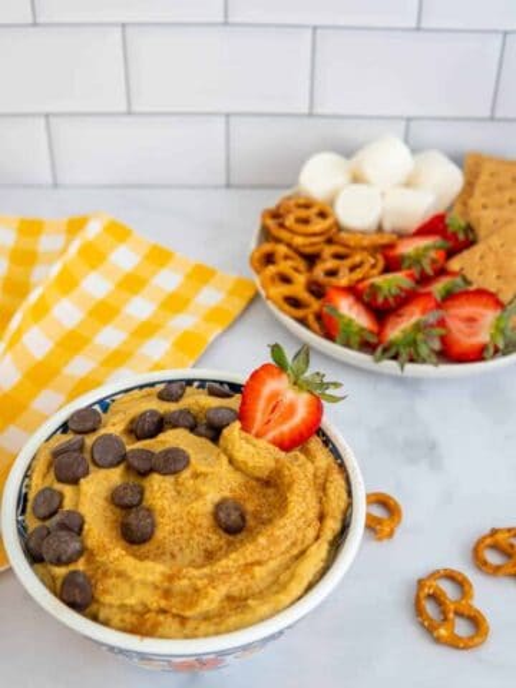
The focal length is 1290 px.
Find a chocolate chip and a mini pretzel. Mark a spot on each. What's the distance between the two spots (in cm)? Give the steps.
Chocolate chip: pixel (138, 525), depth ≈ 44.3 cm
Mini pretzel: pixel (450, 609), depth ≈ 47.9 cm
Offset across the image ≈ 11.8 cm
Depth offset = 47.9 - 44.3 = 3.6 cm
Total distance = sqrt(offset across the image^2 + depth offset^2) = sqrt(11.8^2 + 3.6^2) = 12.3 cm
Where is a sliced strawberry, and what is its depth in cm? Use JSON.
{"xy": [284, 400], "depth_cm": 47.3}
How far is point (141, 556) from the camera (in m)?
0.442
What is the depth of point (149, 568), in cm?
43.2
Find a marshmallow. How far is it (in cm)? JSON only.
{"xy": [383, 162], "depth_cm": 67.2}
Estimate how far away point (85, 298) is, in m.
0.627
